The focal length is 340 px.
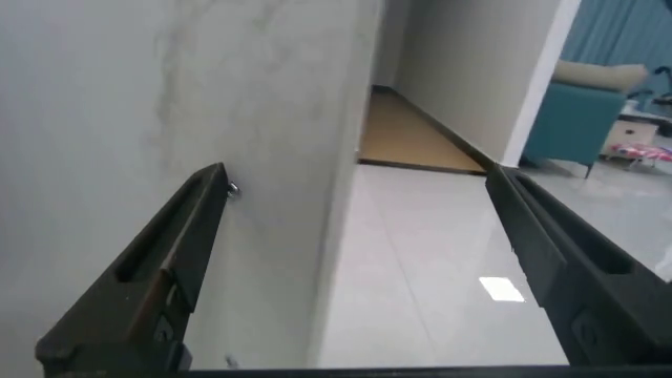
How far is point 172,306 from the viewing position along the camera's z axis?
8.3 cm

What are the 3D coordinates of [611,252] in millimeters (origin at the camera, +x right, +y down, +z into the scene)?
(66, 14, 82)

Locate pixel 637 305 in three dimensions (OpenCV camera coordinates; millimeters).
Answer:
(61, 23, 69)

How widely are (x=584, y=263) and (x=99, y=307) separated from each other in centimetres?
10.7

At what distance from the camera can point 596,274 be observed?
0.247 ft

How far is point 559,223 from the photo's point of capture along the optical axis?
0.308 feet

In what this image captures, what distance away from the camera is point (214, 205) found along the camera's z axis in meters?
0.118

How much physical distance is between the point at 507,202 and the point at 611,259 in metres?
0.035

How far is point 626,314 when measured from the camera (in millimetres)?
67

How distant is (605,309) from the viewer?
72 mm

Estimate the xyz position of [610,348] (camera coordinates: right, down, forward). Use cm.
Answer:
(5.8, 3.3, 7.2)

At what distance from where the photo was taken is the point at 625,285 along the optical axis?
0.238 ft

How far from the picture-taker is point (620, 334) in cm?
7.0

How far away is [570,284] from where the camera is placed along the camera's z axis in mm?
82
